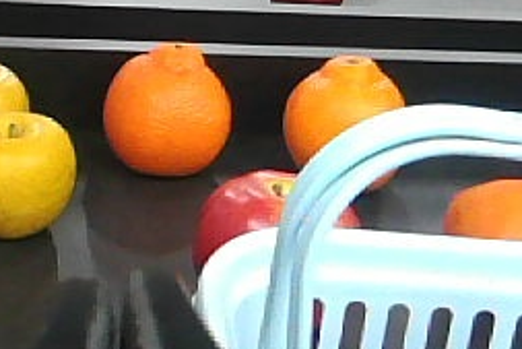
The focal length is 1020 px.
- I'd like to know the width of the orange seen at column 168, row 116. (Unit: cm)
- 9.2 cm
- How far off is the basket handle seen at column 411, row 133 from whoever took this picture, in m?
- 0.245 m
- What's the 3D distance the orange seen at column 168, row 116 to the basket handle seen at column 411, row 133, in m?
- 0.480 m
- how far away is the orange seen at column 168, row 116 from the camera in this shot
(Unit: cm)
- 72.5 cm
